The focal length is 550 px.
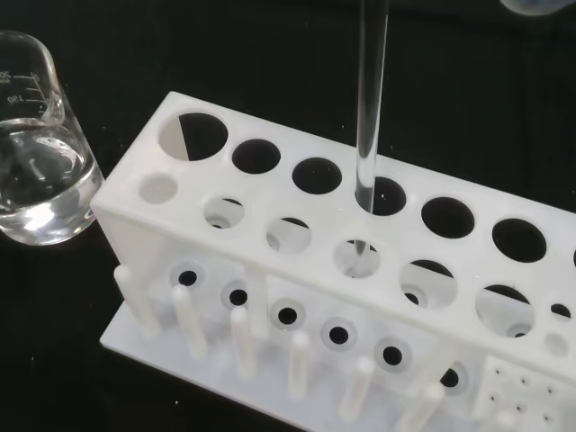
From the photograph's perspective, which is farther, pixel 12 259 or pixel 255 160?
pixel 12 259

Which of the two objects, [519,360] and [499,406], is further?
[499,406]

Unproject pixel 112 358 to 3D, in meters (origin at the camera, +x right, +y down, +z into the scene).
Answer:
(-0.090, 0.072, 0.279)

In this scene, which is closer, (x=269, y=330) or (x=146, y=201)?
(x=146, y=201)

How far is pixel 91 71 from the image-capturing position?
1.289 feet

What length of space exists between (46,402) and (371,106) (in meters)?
0.21

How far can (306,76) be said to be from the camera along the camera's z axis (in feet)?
1.28

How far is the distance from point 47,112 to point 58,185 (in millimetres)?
49

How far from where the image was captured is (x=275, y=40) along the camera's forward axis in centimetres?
41.2

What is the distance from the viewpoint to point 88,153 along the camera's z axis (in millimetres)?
302

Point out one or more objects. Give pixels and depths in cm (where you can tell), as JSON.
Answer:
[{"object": "rack", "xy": [298, 262], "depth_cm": 21.1}, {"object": "beaker", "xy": [37, 171]}, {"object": "rod", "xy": [370, 108], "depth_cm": 17.7}]

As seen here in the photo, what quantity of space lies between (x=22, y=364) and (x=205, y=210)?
0.446 feet

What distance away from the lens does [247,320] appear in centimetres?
22.1

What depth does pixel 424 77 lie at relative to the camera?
39.0 cm

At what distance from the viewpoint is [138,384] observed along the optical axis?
27.2 cm

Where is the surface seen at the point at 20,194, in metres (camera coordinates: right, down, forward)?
(-0.137, -0.011, 0.281)

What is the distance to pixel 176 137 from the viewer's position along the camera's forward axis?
0.26m

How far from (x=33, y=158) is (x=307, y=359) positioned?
0.16 m
